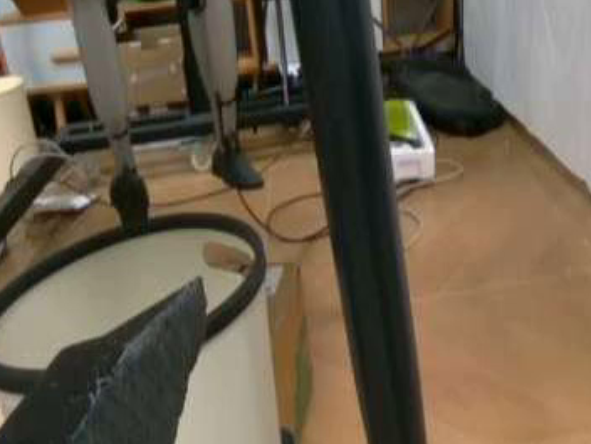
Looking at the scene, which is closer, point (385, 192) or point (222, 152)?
point (385, 192)

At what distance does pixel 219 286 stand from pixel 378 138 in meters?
0.271

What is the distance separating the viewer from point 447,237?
135.9cm

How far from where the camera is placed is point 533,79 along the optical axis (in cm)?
154.3

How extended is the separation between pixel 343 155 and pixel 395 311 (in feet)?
0.288

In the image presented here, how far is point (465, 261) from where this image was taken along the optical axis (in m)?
1.259

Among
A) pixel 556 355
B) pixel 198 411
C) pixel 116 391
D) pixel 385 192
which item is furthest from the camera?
pixel 556 355

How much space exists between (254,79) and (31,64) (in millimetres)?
848

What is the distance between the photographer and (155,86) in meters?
2.185

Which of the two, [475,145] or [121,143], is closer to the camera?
[121,143]

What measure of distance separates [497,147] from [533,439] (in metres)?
1.086

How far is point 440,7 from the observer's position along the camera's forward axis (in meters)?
2.289

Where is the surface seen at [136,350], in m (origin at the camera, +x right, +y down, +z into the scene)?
(-0.026, 0.016, 0.095)

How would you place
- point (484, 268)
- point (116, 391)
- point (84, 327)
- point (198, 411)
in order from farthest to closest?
point (484, 268), point (84, 327), point (198, 411), point (116, 391)

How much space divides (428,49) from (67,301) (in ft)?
6.709

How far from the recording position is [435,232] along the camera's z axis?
139.0 cm

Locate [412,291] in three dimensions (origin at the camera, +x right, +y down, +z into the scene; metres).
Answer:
(0.264, 0.116, 1.197)

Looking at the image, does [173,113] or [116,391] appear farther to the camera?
[173,113]

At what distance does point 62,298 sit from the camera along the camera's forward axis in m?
0.532

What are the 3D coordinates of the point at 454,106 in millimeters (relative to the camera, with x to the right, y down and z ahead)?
(569, -309, 1914)

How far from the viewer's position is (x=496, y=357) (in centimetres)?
98.3

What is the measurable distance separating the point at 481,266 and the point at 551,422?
0.430 metres

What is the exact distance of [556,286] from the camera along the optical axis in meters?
1.114
